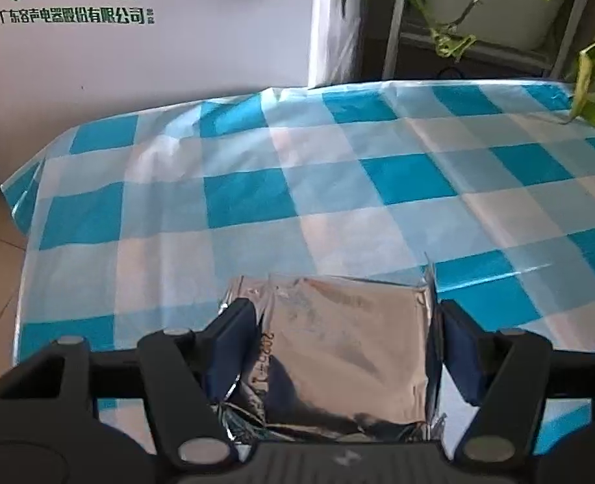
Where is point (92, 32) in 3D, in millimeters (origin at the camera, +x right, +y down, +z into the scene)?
(-214, -205, 429)

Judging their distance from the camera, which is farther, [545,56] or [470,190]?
[545,56]

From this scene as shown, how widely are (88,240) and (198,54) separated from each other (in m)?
0.225

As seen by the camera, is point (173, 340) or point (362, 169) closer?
point (173, 340)

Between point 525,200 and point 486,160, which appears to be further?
point 486,160

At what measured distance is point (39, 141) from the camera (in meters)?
0.569

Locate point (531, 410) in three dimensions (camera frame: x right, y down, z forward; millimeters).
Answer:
(37, 28, 68)

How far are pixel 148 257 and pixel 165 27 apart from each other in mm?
248

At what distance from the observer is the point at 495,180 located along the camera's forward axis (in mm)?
334

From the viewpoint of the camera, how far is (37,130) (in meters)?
0.556

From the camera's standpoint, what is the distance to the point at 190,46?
41.7 cm

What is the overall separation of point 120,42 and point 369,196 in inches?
11.89

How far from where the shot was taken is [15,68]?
1.610ft

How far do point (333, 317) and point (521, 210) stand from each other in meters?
0.228

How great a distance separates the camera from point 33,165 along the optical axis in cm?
38.8

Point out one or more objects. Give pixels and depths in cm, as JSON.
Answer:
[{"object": "silver foil snack packet", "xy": [349, 359], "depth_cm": 12.9}]

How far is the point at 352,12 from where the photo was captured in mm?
543

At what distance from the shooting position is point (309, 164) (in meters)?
0.344
